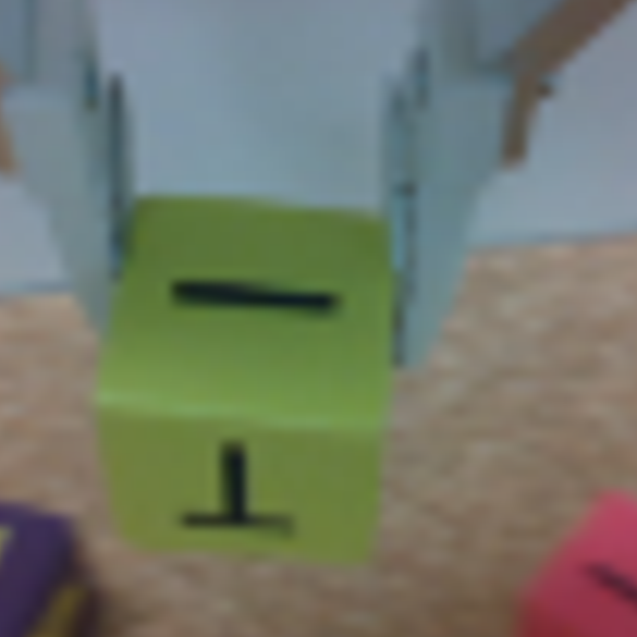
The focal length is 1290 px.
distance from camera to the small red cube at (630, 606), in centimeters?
It's 24.2cm away.

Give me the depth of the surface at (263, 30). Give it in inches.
Close to 12.2in.

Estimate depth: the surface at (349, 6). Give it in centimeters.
30.8cm, roughly.

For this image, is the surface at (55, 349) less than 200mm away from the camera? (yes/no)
No.

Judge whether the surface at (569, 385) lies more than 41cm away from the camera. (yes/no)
No.

